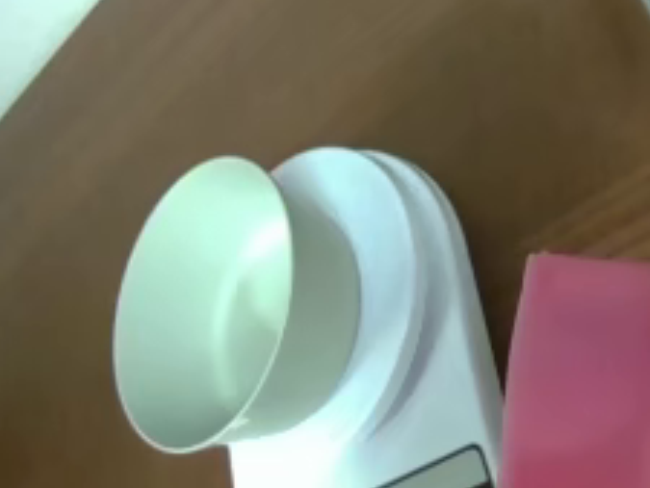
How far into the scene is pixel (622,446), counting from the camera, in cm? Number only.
9.9
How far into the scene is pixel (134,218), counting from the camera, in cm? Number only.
62.6
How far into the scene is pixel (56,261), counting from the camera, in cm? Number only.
69.2
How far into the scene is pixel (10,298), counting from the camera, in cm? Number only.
73.5
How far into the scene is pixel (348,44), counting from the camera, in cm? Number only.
50.1
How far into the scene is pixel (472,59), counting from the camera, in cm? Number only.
42.7
